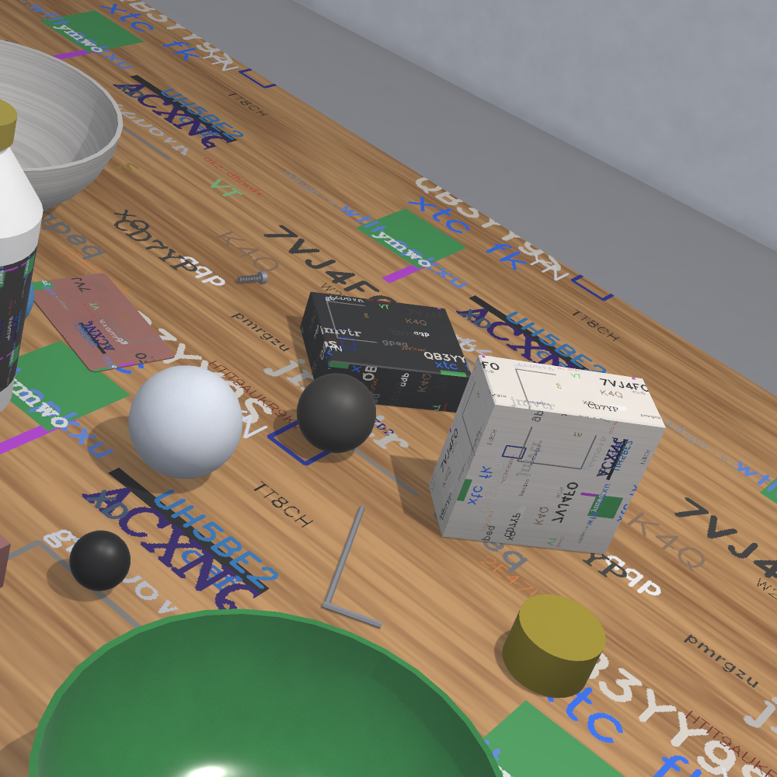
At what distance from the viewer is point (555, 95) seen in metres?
3.535

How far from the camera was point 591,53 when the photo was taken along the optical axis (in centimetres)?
344.9

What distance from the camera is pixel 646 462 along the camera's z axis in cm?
76.8

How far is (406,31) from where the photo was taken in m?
3.674

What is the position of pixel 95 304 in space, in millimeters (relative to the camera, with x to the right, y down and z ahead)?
(-168, -48, 859)

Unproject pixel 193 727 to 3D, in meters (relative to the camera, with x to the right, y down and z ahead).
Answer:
(-0.079, 0.139, 0.611)

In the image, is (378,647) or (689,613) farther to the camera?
(689,613)

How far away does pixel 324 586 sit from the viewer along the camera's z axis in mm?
724

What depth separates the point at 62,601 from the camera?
0.668 metres

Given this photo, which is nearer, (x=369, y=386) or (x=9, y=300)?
(x=9, y=300)

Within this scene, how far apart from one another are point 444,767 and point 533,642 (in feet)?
0.352

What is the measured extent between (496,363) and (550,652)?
152mm

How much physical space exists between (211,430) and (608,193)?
277.8cm

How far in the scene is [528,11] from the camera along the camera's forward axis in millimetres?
3490

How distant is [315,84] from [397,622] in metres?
2.841

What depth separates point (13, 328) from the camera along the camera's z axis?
28.76 inches

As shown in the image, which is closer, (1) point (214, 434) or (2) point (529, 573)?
(1) point (214, 434)
